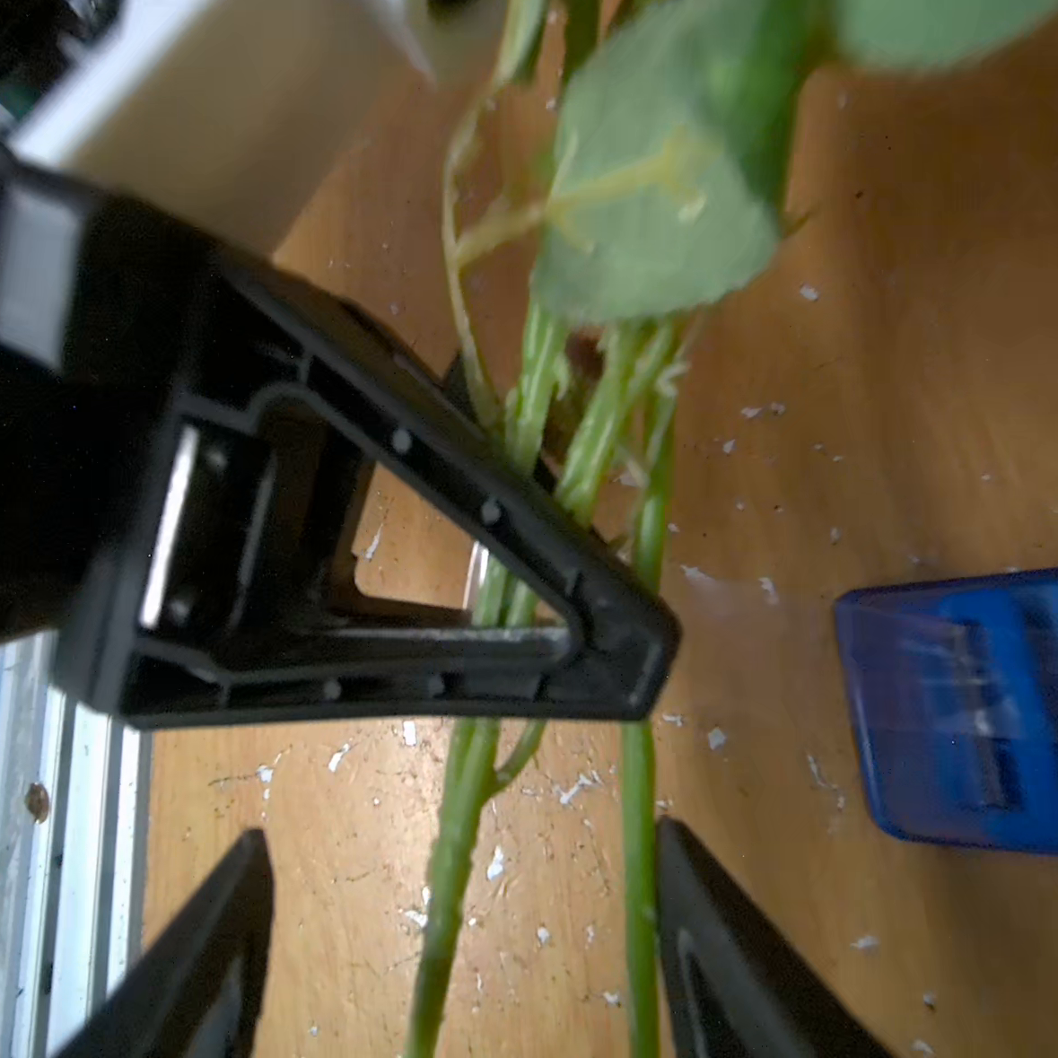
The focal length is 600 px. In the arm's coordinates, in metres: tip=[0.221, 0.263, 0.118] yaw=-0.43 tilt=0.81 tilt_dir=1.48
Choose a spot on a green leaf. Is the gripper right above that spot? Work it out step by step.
Green leaf: pixel (677, 106)
Going straight down, the gripper lands at: (559, 784)
Offset right in the image ≈ 0.041 m
Offset up in the image ≈ 0.083 m
Image right, in the arm's axes = (cos(yaw), sin(yaw)) = (cos(-0.43), sin(-0.43)) = (0.909, -0.417)
Image up, in the arm's axes = (-sin(yaw), cos(yaw)) = (0.417, 0.909)
Move = offset right × image right + offset up × image up = 0.041 × (0.909, -0.417) + 0.083 × (0.417, 0.909) = (0.072, 0.058) m
Target = tip + move = (0.221, 0.263) + (0.072, 0.058) = (0.293, 0.321) m
Distance to move = √(0.072² + 0.058²) = 0.092 m
Lined up (within 0.02 m)? 0.092 ≥ 0.02, so no
